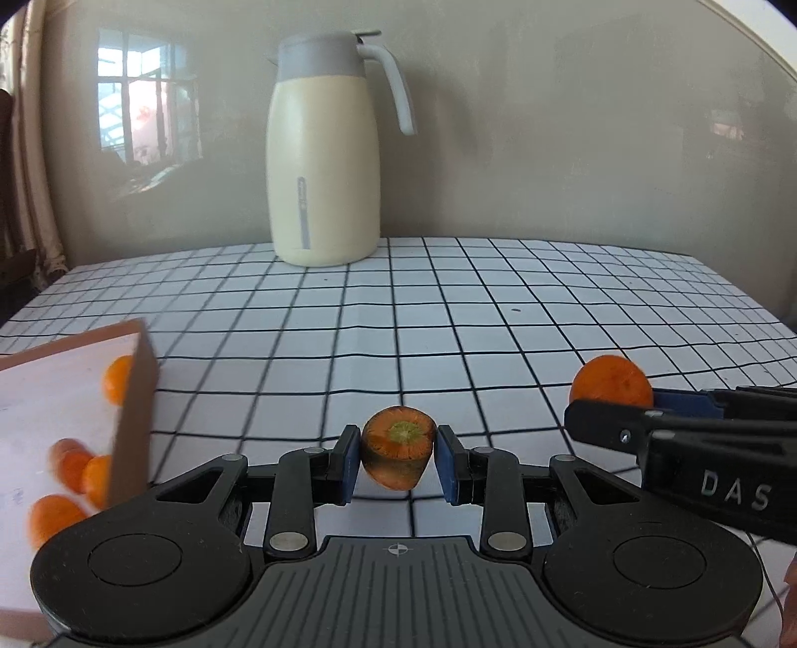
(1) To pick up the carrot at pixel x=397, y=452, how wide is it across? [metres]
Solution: 0.027 metres
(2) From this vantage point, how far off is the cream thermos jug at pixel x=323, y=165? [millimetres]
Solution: 346 millimetres
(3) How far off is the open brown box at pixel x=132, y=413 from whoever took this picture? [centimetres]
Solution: 16.3 centimetres
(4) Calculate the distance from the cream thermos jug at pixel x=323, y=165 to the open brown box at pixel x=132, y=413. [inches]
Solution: 11.6 inches
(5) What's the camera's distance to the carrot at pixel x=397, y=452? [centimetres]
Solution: 13.3 centimetres
